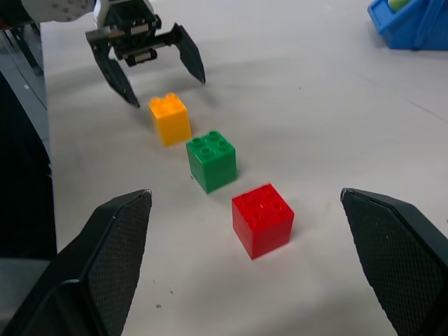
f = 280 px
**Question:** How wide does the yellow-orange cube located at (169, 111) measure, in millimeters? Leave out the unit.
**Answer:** 34

